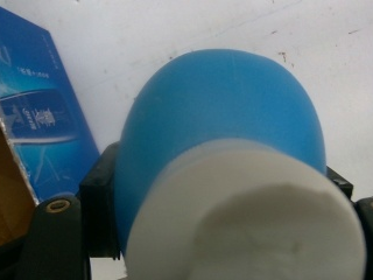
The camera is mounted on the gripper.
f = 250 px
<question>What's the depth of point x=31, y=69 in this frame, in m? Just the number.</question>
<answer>0.263</answer>
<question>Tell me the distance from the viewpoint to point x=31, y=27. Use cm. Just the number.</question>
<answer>29.9</answer>
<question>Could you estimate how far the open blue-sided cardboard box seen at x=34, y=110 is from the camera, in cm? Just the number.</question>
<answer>24.6</answer>
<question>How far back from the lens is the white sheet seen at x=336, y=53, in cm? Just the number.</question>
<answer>35.4</answer>
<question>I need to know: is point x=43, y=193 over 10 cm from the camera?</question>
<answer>Yes</answer>
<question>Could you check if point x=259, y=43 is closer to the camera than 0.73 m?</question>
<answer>Yes</answer>
